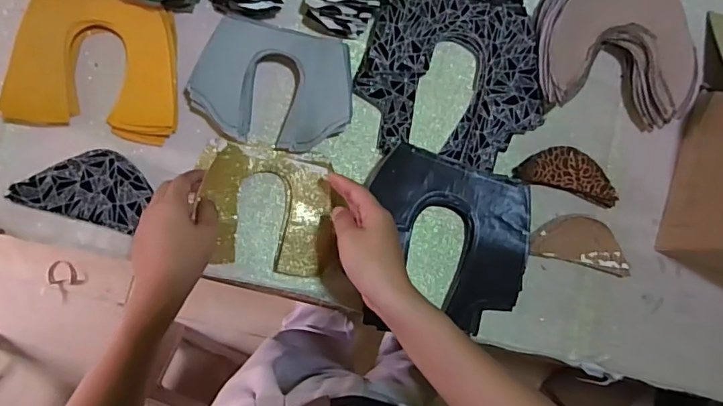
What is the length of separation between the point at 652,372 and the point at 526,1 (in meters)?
0.45

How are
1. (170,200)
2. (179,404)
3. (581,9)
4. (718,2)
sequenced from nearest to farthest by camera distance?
(170,200)
(581,9)
(718,2)
(179,404)

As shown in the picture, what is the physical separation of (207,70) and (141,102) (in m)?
0.07

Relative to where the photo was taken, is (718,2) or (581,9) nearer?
(581,9)

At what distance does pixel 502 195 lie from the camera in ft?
1.76

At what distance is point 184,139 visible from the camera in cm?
53.7

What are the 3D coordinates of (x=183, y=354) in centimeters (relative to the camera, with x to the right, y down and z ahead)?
(-41.1, 35.0, 116.0)

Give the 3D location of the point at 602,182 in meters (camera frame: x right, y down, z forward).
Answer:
(0.268, -0.023, 0.559)

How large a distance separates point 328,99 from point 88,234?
280mm

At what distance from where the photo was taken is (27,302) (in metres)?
1.13

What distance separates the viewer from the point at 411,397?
0.54m

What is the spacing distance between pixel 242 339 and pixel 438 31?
36.95 inches

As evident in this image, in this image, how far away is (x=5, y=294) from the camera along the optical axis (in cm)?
112.3

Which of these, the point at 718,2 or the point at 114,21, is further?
the point at 718,2

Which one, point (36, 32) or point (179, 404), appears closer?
point (36, 32)

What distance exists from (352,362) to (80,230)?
2.111 ft

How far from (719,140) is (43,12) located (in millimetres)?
682

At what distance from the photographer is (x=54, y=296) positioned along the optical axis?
114.4cm

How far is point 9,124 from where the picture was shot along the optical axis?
0.50 meters

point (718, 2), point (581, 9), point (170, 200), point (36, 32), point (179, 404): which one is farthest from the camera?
point (179, 404)

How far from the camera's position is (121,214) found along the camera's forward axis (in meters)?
0.49

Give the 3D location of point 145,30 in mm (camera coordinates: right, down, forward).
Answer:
(-216, -173, 504)

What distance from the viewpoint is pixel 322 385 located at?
0.53 m
